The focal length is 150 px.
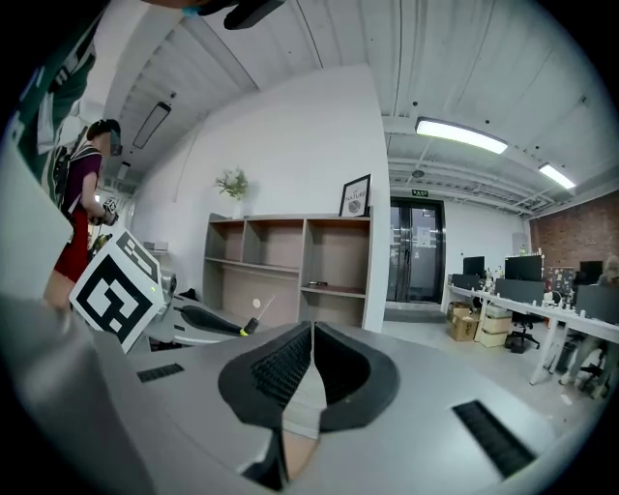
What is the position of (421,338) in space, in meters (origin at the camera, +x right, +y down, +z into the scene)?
(1.730, 1.395, 1.735)

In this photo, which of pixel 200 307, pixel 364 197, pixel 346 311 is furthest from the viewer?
pixel 346 311

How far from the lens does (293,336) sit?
3.20 inches

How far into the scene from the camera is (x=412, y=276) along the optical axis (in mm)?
2782

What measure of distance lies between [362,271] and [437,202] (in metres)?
3.637

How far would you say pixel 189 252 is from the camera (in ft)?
3.288

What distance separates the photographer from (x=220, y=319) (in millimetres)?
174

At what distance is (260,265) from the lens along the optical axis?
2.021ft

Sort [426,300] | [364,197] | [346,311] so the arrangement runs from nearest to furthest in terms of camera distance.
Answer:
1. [364,197]
2. [346,311]
3. [426,300]

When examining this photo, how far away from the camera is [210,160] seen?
1037 millimetres

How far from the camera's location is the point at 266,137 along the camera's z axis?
844 millimetres

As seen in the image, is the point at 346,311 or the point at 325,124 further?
the point at 325,124

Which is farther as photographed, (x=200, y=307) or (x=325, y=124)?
(x=325, y=124)

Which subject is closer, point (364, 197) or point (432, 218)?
point (364, 197)

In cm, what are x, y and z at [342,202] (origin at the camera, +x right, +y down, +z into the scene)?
(14.7, -21.5, 63.4)

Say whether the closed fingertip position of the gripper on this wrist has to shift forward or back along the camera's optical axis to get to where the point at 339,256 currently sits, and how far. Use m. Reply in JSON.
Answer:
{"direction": "forward", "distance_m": 0.533}

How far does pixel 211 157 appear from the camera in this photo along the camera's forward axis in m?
1.038

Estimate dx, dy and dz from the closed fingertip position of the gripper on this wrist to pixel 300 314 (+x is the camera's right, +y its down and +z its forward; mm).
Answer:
(-35, 213, 457)

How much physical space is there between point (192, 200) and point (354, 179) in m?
1.325

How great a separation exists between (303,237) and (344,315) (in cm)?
39.2

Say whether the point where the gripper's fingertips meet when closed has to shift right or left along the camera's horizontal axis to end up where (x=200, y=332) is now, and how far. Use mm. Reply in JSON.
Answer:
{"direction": "left", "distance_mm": 114}

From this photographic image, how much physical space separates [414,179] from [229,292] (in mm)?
3570

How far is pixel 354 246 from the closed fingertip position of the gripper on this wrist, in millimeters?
559

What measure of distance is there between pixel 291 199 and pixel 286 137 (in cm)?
46.1

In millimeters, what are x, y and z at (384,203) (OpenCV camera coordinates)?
(332, -208, 596)

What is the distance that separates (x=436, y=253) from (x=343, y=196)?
131.44 inches

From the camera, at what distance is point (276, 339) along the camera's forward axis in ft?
0.248
